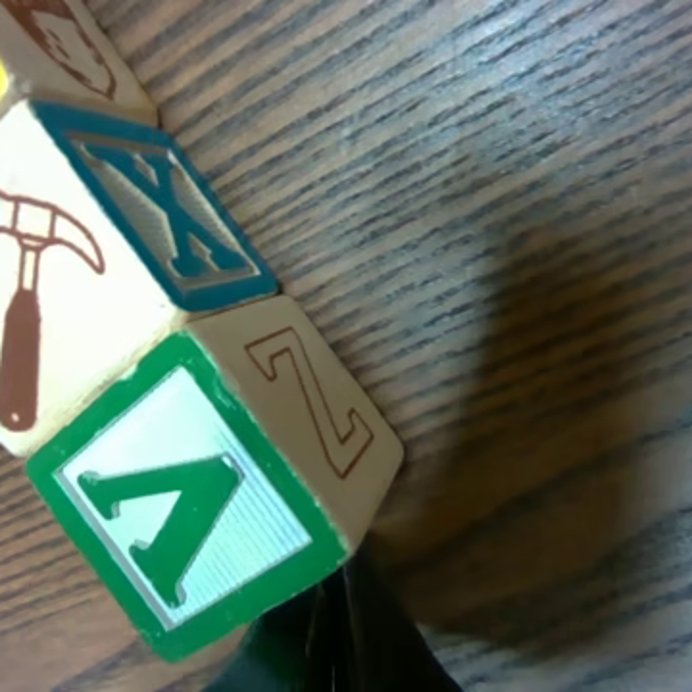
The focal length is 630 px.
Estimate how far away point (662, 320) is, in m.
0.080
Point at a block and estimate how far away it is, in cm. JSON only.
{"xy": [214, 477], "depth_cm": 6.7}
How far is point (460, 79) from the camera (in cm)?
8.2
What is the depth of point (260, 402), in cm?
6.8
